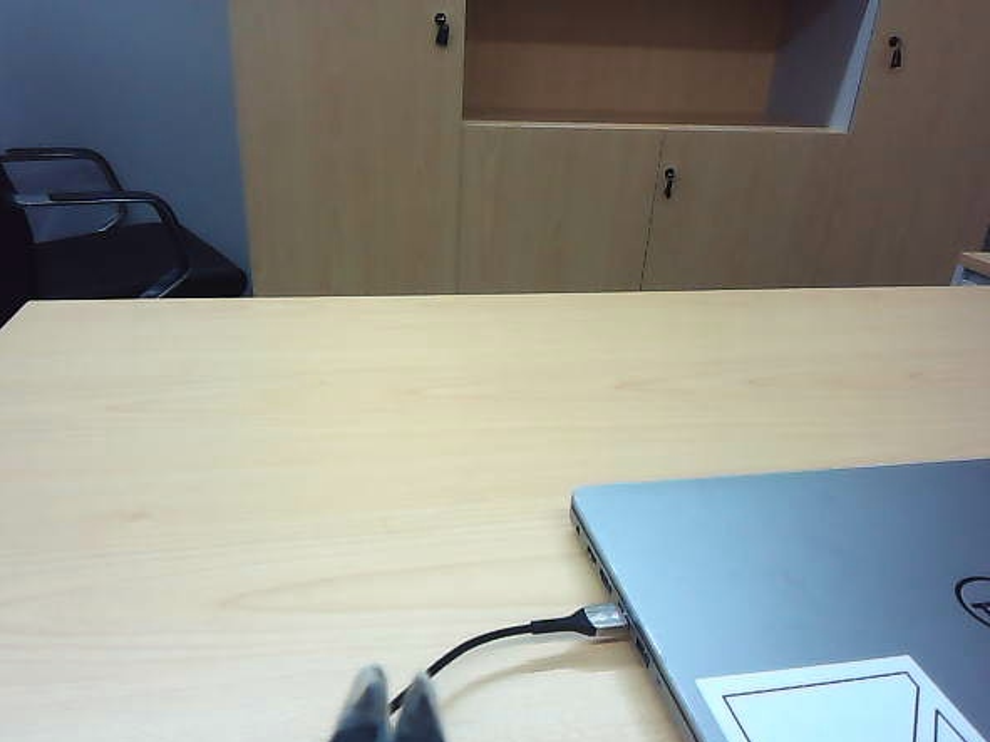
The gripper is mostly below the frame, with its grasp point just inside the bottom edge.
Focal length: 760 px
Along the approach direction, how far must the gripper still advance to reach the sticker located at x=858, y=732 (centimetres)? Tell me briefly.
11.4 cm.
Tell me if the sticker located at x=858, y=732 is further right than the fingers. (yes/no)
Yes
